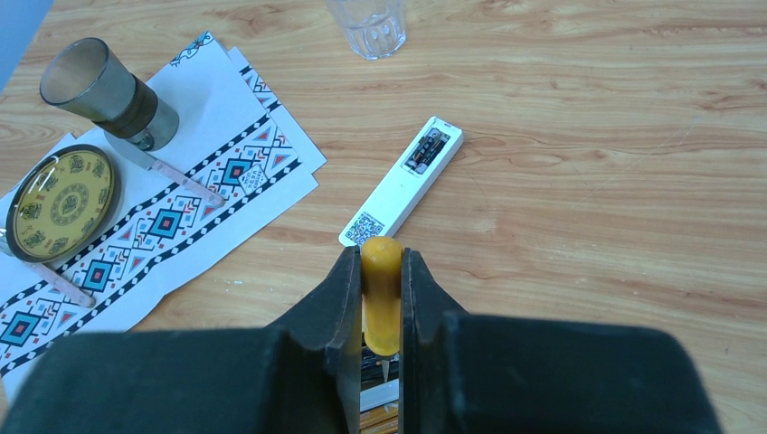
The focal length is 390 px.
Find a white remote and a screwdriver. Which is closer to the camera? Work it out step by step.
White remote: at (382, 214), depth ≈ 34.4 cm
Screwdriver: at (382, 248), depth ≈ 13.2 cm
Depths: 13.2 < 34.4
Closer: screwdriver
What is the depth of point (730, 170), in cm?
30.5
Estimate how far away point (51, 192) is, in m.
0.48
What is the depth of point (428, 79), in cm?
40.8
